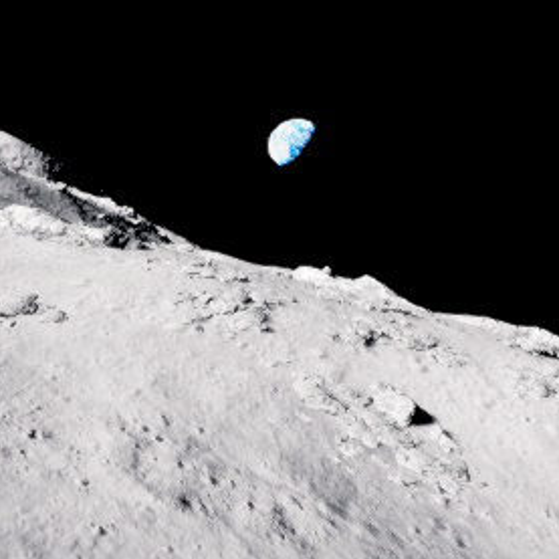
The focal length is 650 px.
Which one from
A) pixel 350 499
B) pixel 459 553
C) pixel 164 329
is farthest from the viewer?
pixel 164 329

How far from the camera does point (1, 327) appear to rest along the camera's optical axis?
35.0 m

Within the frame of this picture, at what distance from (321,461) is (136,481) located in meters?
9.04

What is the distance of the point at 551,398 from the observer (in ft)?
132

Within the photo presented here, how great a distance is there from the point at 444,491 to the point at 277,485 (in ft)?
27.1

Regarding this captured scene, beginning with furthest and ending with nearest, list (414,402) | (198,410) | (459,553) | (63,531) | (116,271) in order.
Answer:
(116,271), (414,402), (198,410), (459,553), (63,531)

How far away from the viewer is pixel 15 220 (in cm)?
5791

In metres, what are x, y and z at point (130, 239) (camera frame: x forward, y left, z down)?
(58.69, 12.55, -3.61)

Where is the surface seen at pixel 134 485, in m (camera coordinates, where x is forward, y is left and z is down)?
(21.96, 4.43, 6.54)

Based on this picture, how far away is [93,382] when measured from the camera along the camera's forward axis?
30896 millimetres

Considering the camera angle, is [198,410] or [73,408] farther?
[198,410]

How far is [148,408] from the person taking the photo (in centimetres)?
2939

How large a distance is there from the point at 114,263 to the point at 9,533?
35939 millimetres

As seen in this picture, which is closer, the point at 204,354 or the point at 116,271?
the point at 204,354

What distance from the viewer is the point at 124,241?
5851 cm

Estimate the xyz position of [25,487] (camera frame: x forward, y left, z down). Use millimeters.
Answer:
(19878, 6975, 5828)

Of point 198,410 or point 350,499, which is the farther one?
point 198,410

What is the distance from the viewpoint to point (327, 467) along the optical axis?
28.0m

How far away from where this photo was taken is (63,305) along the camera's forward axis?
4008 cm

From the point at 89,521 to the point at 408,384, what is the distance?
75.6ft

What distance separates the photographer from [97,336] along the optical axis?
36.5m

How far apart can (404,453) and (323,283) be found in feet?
105

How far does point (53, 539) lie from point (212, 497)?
6234mm
